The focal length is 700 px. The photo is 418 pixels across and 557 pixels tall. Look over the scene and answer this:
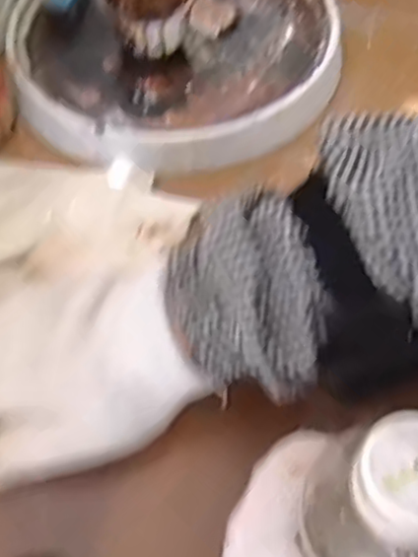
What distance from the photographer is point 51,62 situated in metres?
0.61

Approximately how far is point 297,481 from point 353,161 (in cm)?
12.8

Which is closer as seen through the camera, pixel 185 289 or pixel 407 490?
pixel 407 490

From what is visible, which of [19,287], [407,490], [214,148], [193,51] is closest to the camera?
[407,490]

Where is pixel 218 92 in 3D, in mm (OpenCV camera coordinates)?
(8, -158, 589)

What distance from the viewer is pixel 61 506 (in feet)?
1.12

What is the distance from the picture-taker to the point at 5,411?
0.34 m

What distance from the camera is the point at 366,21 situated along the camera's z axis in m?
0.69

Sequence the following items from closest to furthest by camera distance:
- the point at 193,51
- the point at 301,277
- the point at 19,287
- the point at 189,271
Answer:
the point at 301,277 < the point at 189,271 < the point at 19,287 < the point at 193,51

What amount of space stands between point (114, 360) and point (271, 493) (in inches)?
3.98

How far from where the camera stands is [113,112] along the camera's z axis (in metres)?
0.59

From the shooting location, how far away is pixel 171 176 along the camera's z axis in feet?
1.85

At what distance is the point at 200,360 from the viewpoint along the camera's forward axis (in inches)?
12.71

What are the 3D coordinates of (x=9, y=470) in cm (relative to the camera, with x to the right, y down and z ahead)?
(-9.6, 9.2, 33.6)

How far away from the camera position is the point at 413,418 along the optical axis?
195 mm

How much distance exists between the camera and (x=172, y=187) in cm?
57.4

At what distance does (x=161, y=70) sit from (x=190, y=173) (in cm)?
12.1

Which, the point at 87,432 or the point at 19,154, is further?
the point at 19,154

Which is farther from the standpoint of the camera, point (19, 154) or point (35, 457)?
point (19, 154)

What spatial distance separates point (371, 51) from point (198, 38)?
168mm

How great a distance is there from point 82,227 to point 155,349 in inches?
5.35

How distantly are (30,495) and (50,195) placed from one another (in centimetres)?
25.0

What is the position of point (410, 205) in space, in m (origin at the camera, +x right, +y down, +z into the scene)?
(0.079, -0.029, 0.277)
